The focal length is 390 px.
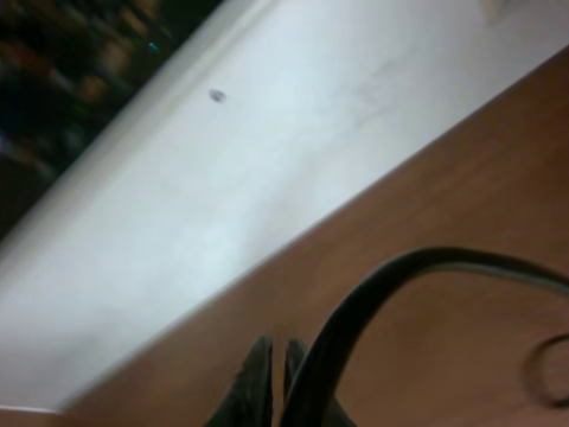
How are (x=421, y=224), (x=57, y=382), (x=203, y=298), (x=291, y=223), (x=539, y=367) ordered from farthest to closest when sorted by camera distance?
(x=57, y=382), (x=203, y=298), (x=291, y=223), (x=421, y=224), (x=539, y=367)

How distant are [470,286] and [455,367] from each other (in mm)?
111

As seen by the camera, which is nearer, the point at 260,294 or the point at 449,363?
the point at 449,363

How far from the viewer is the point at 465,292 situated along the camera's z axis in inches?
21.22

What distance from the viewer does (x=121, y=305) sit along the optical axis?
2.663 feet

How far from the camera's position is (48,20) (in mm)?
1312

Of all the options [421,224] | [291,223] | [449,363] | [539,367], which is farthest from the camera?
[291,223]

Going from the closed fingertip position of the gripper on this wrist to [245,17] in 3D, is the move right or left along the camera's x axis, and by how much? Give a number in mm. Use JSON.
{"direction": "left", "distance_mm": 46}

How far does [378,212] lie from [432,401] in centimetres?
31.3

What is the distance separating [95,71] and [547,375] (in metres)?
1.62

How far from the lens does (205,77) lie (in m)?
0.51

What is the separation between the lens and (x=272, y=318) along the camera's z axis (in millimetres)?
742

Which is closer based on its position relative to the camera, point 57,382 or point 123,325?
point 123,325

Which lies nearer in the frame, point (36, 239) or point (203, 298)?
point (36, 239)

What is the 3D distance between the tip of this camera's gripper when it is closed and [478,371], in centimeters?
49.1

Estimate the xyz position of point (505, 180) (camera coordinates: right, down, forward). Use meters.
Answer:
(0.329, -0.049, 0.572)

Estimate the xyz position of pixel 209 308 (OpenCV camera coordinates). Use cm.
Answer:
(-17.1, 21.7, 87.3)

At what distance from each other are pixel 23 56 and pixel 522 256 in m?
1.66

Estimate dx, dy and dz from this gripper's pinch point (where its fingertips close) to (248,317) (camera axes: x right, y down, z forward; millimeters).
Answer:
(-72, 176, 688)

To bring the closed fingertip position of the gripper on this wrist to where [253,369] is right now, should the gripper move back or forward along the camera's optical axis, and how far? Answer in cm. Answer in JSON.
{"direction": "back", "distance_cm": 2.2}

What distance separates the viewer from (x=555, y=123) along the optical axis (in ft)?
1.84

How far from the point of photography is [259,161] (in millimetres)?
630

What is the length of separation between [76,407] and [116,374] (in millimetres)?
185

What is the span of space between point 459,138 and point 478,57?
0.13 metres

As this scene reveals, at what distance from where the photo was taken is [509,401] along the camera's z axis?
0.45 m

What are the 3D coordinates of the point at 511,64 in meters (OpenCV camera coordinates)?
(0.362, -0.237, 0.610)

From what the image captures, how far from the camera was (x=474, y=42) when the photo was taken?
56.8 centimetres
